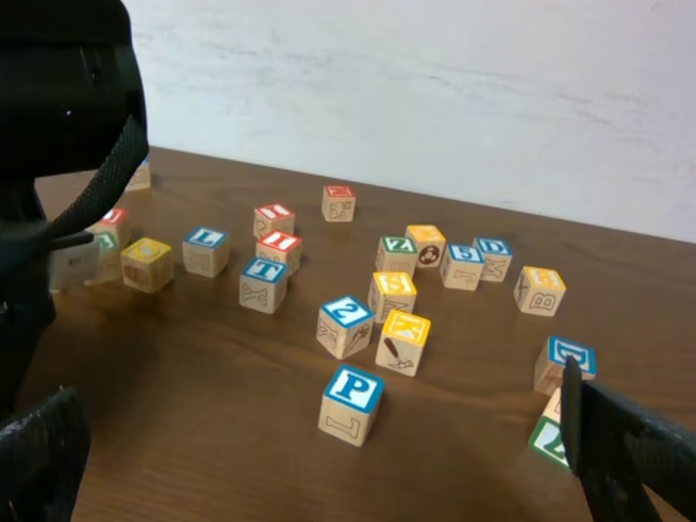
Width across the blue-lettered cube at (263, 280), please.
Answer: Looks like 4 cm.
